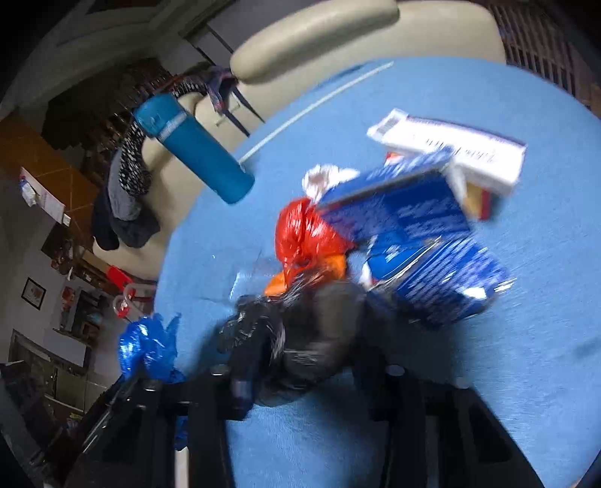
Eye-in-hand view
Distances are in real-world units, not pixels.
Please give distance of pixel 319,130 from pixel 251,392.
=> 35.2 centimetres
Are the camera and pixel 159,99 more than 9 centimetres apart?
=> Yes
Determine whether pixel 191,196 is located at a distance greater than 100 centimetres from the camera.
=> No
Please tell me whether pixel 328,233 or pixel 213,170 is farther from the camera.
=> Pixel 213,170
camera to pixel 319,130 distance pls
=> 31.3 centimetres
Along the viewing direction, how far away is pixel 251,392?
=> 7.1 centimetres
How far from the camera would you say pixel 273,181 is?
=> 29.4 centimetres
